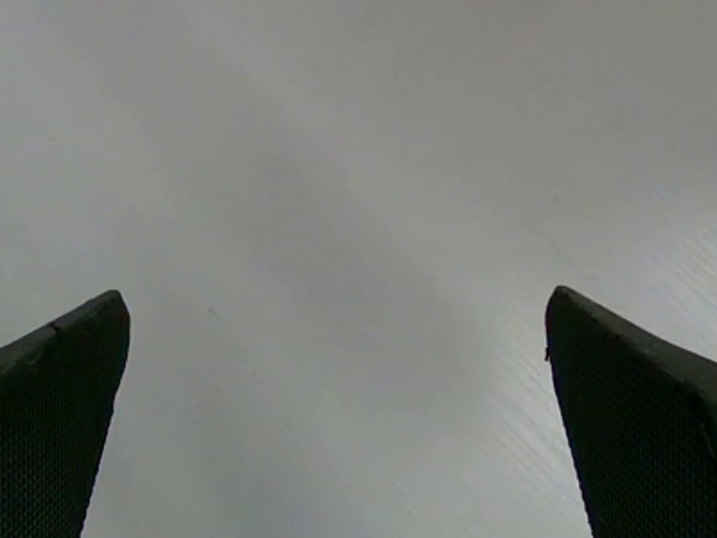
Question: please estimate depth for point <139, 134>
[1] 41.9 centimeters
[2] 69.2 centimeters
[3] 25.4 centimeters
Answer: [1] 41.9 centimeters

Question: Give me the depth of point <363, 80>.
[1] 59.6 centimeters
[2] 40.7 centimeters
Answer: [2] 40.7 centimeters

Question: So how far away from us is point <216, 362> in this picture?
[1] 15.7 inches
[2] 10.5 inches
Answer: [1] 15.7 inches

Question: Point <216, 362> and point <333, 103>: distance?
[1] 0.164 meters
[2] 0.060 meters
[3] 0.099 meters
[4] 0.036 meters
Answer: [1] 0.164 meters

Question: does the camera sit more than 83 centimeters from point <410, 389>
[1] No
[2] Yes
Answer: [1] No

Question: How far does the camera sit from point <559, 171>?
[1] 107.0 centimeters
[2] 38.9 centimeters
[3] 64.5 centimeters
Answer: [2] 38.9 centimeters

